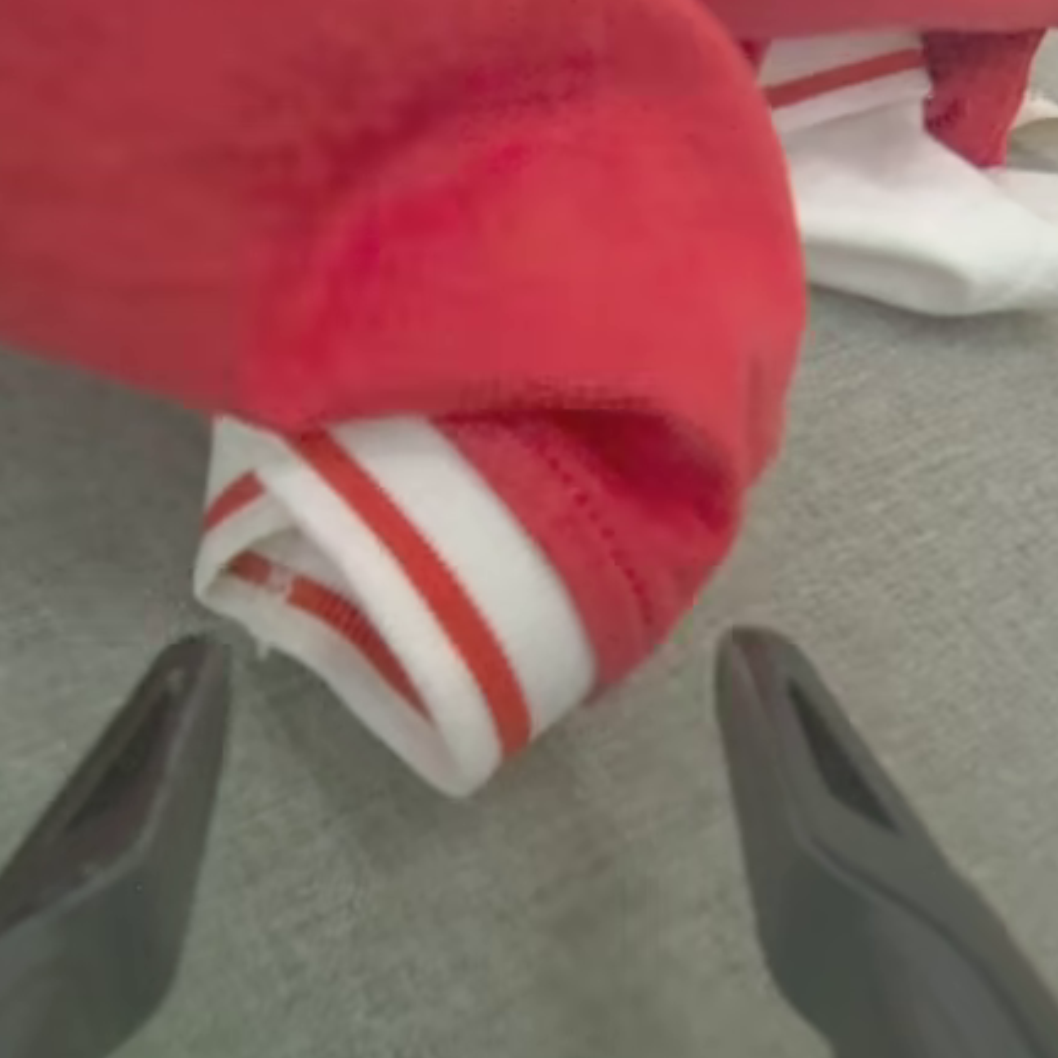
Reading the photo left to right like a line of English text, do you come to the garment near (148, 37) after or before the photo's centre?
before
Pushing the garment near (148, 37) from its left side in the image, would it travel toward the edge or the middle of the photo?
the middle
